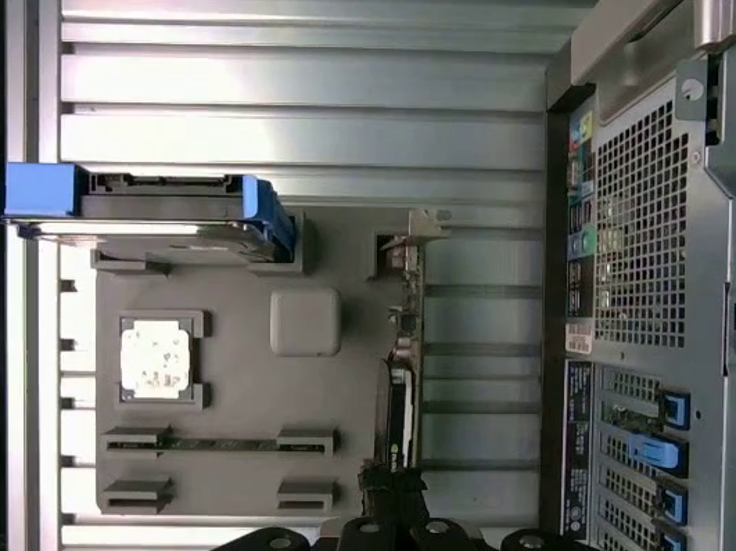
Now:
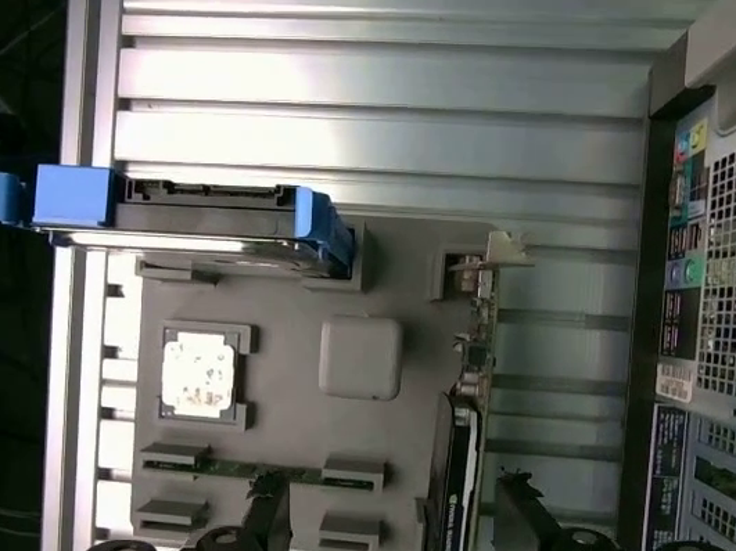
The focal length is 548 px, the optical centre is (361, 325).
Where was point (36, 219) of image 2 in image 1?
[7, 211]
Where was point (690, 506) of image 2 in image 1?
[599, 444]
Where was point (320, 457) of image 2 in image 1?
[275, 429]
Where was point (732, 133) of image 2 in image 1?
[610, 123]
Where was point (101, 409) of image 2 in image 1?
[61, 399]
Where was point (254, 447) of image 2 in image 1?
[212, 424]
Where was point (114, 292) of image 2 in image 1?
[67, 287]
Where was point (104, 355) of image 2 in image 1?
[61, 347]
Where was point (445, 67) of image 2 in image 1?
[369, 69]
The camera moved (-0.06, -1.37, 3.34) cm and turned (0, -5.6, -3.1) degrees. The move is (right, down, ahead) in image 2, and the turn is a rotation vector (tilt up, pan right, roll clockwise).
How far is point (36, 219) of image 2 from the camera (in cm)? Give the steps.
Match in image 1: (7, 211)
Lens distortion: small
With the camera's turn undone = (7, 211) rotated by (0, 5.6, 3.1) degrees = (85, 201)
Disparity in x = 85 - 36 = 49 px
Pixels from centre = 85 - 361 = -276 px
Depth = (focal length * move right - pixels from centre * move ahead) / disparity = (548 * (-0.06) - (-276) * 3.34) / 49 = (-32.88 - (-921.84)) / 49 = 888.96 / 49 = 18.1 cm
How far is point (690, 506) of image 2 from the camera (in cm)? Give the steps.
Match in image 1: (599, 444)
Lens distortion: small
With the camera's turn undone = (599, 444) rotated by (0, 5.6, 3.1) degrees = (658, 465)
Disparity in y = 465 - 506 = -41 px
Pixels from centre = 465 - 325 = 140 px
Depth = (focal length * move down - pixels from centre * move ahead) / disparity = (548 * (-1.37) - 140 * 3.34) / (-41) = (-750.76 - 467.6) / (-41) = -1218.36 / (-41) = 29.7 cm
